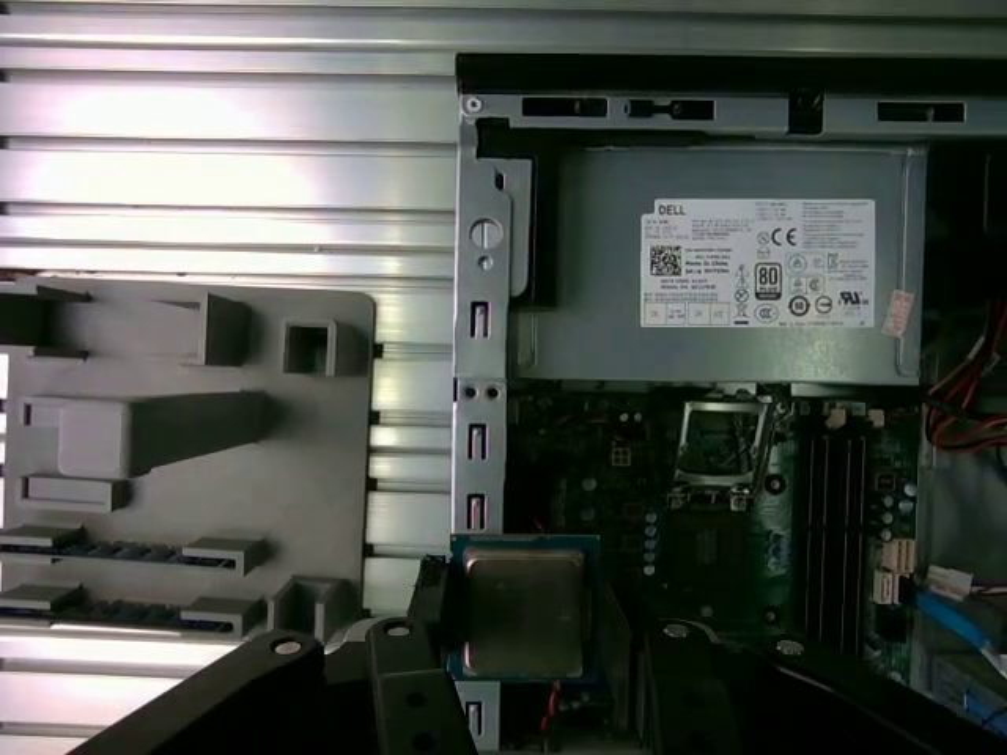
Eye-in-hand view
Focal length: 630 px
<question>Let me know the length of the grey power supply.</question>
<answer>It's about 4.8 inches long.</answer>
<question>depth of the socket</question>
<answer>13.8 inches, roughly.</answer>
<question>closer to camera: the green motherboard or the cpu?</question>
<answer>The cpu is the nearer one.</answer>
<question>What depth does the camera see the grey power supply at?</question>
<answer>It's roughly 8.2 inches from the lens.</answer>
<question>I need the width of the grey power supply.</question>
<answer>Around 3.0 inches, I'd say.</answer>
